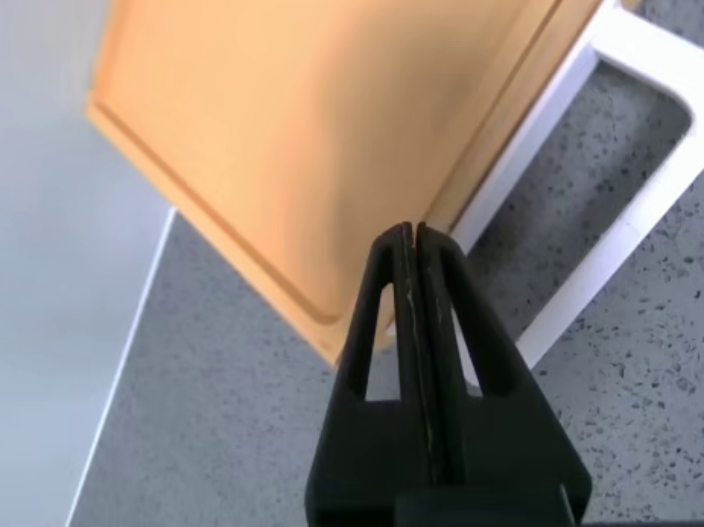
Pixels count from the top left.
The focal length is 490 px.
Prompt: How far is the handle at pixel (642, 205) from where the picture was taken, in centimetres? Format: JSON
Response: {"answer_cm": 16}

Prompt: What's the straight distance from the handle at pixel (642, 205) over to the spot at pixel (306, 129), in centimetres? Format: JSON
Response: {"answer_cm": 13}

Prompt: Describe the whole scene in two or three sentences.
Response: A black gripper reaches in from the bottom of the view over a grey speckled surface. Beyond its tips is a flat, light orange-brown board-like object with a groove near its edge, and a white loop-shaped frame sits beside it on the right. A smooth, pale grey area fills the left side.

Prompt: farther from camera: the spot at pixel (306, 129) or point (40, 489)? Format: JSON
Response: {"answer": "point (40, 489)"}

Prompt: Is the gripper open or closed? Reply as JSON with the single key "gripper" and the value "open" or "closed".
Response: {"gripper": "closed"}

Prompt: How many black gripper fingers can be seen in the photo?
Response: There are two black gripper fingers.

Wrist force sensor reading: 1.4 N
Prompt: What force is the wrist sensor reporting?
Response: The wrist sensor is reporting a force of 1.4 N.

